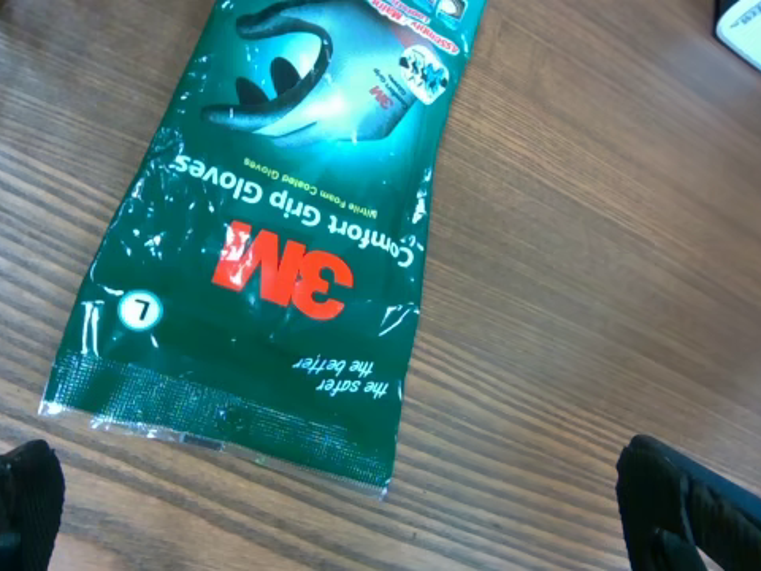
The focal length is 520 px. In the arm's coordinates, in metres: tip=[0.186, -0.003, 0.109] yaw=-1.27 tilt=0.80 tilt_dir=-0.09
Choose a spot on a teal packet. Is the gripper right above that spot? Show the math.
Teal packet: pixel (243, 325)
Going straight down, the gripper lands at: (234, 444)
Error right in the picture: about -0.001 m
Error up in the picture: about 0.047 m
Picture right, in the arm's axes = (cos(yaw), sin(yaw)) = (cos(-1.27), sin(-1.27)) = (0.296, -0.955)
Picture up, in the arm's axes = (-sin(yaw), cos(yaw)) = (0.955, 0.296)
Move = error right * picture right + error up * picture up = -0.001 * (0.296, -0.955) + 0.047 * (0.955, 0.296) = (0.045, 0.015) m
Target = tip + move = (0.186, -0.003) + (0.045, 0.015) = (0.231, 0.012) m
Length of the move = sqrt(0.045^2 + 0.015^2) = 0.047 m
Lined up (within 0.02 m)? 0.047 >= 0.02, so no
